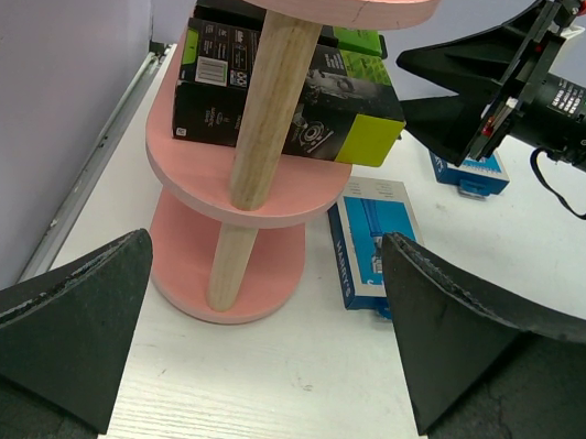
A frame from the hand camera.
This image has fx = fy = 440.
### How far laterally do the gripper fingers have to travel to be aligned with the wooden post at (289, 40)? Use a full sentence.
The left-right offset of the wooden post at (289, 40) with respect to the end effector is 0.6 cm right.

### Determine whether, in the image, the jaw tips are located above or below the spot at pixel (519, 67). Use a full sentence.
The jaw tips appear below the spot at pixel (519, 67) in the image.

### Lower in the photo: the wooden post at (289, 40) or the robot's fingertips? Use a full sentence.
In the photo, the robot's fingertips appear lower than the wooden post at (289, 40).

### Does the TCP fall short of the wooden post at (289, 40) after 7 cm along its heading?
yes

